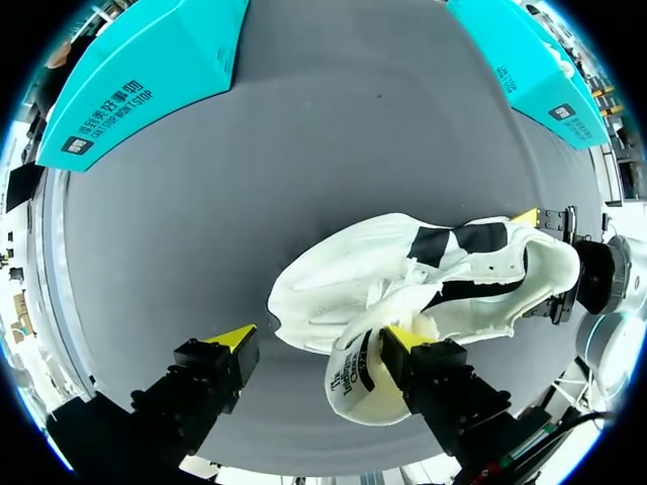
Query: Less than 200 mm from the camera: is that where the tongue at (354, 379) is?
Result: Yes.
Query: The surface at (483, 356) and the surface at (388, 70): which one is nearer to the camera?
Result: surface at (388, 70)
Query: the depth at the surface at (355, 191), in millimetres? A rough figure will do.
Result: 192
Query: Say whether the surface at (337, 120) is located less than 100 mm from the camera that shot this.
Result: No.
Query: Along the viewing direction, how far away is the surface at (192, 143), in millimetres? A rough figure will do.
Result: 189
